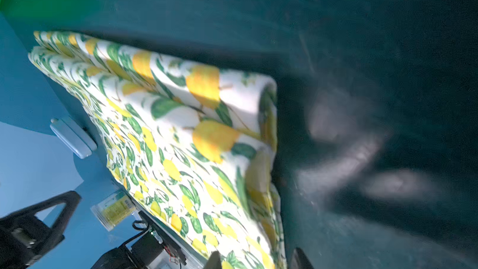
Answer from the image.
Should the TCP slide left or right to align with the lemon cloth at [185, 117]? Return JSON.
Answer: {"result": "left"}
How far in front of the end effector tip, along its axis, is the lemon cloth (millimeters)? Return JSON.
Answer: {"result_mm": 35}
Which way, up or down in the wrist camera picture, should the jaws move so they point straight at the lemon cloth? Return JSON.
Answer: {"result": "up"}
